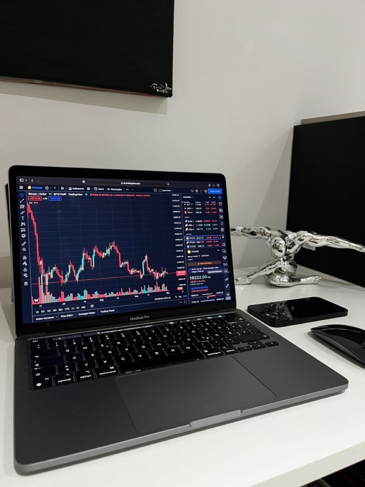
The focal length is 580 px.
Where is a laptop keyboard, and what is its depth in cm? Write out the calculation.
Location: (140, 348)
Endpoints: (31, 364), (277, 342)
Size in the image = √((277 - 31)² + (364 - 342)²) = 247 px
True size ≈ 26.5 cm
Distance = focal length × true size / size in the image = 580 × 26.5 / 247 = 62.2 cm
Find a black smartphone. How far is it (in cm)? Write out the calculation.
Location: (296, 311)
Endpoints: (250, 313), (346, 309)
Size in the image = √((346 - 250)² + (313 - 309)²) = 96 px
True size ≈ 12.5 cm
Distance = focal length × true size / size in the image = 580 × 12.5 / 96 = 75.5 cm
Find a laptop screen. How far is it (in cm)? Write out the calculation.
Location: (118, 245)
Endpoints: (19, 250), (225, 243)
Size in the image = √((225 - 19)² + (250 - 243)²) = 206 px
True size ≈ 24.9 cm
Distance = focal length × true size / size in the image = 580 × 24.9 / 206 = 70.1 cm
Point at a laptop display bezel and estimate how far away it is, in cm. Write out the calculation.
Location: (115, 316)
Endpoints: (12, 247), (230, 251)
Size in the image = √((230 - 12)² + (251 - 247)²) = 218 px
True size ≈ 25.5 cm
Distance = focal length × true size / size in the image = 580 × 25.5 / 218 = 67.8 cm
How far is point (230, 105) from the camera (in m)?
0.906
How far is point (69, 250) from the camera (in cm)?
67.2
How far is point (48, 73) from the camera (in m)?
0.749
